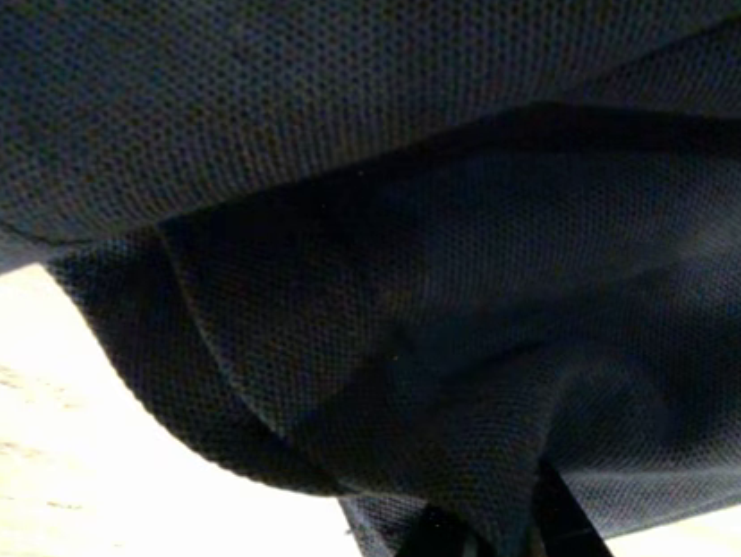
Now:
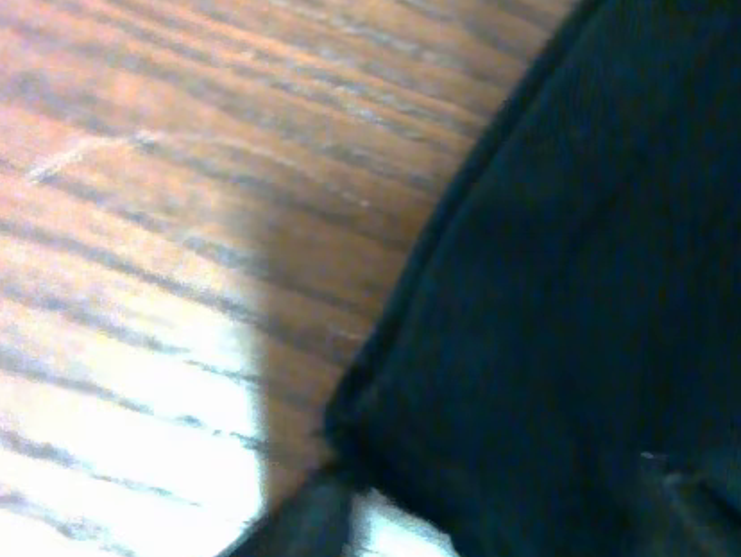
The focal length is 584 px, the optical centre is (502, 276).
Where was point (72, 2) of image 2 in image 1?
out of view
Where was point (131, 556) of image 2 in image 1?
out of view
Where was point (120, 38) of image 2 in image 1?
out of view
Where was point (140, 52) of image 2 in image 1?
out of view
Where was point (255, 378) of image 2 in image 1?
out of view
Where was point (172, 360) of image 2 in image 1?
out of view
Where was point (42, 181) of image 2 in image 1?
out of view
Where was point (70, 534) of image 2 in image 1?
out of view
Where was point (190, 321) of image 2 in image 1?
out of view
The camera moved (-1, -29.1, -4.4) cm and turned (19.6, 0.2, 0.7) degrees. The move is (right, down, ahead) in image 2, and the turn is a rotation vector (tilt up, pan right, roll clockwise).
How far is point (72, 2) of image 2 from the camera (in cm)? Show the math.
Match in image 1: out of view, so can't triangulate
Depth by eye ≈ 8.5 cm
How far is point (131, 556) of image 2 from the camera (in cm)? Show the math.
Match in image 1: out of view, so can't triangulate
Depth by eye ≈ 9.5 cm
